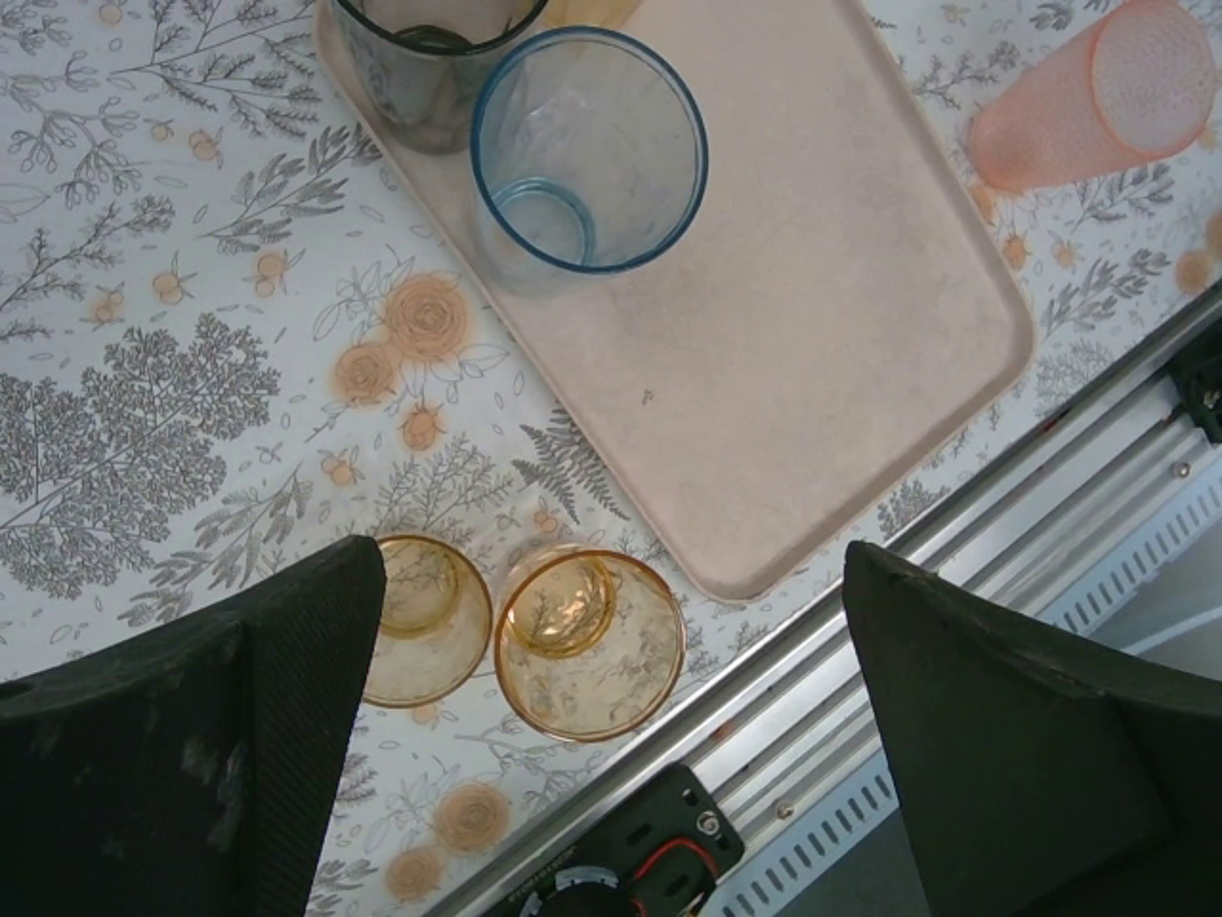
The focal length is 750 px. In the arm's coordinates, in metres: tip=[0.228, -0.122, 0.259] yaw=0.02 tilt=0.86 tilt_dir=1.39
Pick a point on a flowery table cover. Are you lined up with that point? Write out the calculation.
Flowery table cover: pixel (218, 258)
Spot straight below the gripper: (505, 482)
Error right in the picture: about -0.138 m
Error up in the picture: about 0.110 m
Picture right, in the arm's axes = (cos(yaw), sin(yaw)) = (cos(0.02), sin(0.02)) = (1.000, 0.020)
Picture up, in the arm's axes = (-sin(yaw), cos(yaw)) = (-0.020, 1.000)
Move = error right * picture right + error up * picture up = -0.138 * (1.000, 0.020) + 0.110 * (-0.020, 1.000) = (-0.140, 0.107) m
New position = tip + move = (0.228, -0.122) + (-0.140, 0.107) = (0.088, -0.015) m
Length of the move = sqrt((-0.140)^2 + 0.107^2) = 0.176 m
Lined up (within 0.02 m)? 0.176 >= 0.02, so no
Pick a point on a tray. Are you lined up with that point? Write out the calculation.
Tray: pixel (760, 377)
Spot straight below the gripper: (505, 482)
Error right in the picture: about 0.143 m
Error up in the picture: about 0.058 m
Picture right, in the arm's axes = (cos(yaw), sin(yaw)) = (cos(0.02), sin(0.02)) = (1.000, 0.020)
Picture up, in the arm's axes = (-sin(yaw), cos(yaw)) = (-0.020, 1.000)
Move = error right * picture right + error up * picture up = 0.143 * (1.000, 0.020) + 0.058 * (-0.020, 1.000) = (0.142, 0.061) m
New position = tip + move = (0.228, -0.122) + (0.142, 0.061) = (0.370, -0.061) m
Length of the move = sqrt(0.142^2 + 0.061^2) = 0.155 m
Lined up (within 0.02 m)? 0.155 >= 0.02, so no
